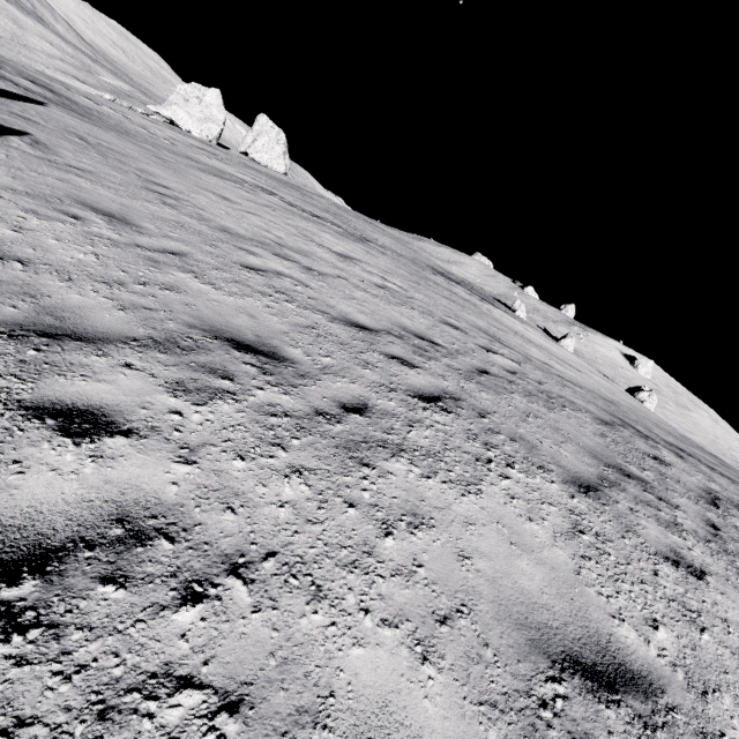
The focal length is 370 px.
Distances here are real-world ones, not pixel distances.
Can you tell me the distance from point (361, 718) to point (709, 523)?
21.2 feet

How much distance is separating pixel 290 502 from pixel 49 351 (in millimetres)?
2307

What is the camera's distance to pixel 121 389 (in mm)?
2918

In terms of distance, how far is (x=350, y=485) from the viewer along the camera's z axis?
3.01 m

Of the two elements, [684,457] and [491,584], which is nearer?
[491,584]

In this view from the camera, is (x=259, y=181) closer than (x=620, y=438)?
No

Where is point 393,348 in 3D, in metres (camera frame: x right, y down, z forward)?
(0.40, -0.36, 6.25)

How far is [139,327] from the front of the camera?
12.3ft

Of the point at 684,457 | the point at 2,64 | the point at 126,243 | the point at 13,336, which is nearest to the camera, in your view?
the point at 13,336

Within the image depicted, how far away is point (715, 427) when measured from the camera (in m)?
62.4

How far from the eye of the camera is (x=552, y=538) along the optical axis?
3.45 m

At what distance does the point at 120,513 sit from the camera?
83.2 inches

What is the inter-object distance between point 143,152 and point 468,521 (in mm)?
15064

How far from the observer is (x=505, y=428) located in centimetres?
516

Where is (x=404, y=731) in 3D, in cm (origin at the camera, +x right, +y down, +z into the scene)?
(17, 174, 177)

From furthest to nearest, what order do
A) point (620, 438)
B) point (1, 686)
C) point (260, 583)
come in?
1. point (620, 438)
2. point (260, 583)
3. point (1, 686)

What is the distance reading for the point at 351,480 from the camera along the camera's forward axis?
3055 millimetres

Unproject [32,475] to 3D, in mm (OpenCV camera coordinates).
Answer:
(-1916, 601, 2104)

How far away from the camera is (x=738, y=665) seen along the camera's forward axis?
120 inches

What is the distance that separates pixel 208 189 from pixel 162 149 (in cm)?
538

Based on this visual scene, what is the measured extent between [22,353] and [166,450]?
56.5 inches

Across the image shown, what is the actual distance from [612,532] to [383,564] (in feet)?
9.55

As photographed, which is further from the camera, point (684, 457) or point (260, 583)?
point (684, 457)
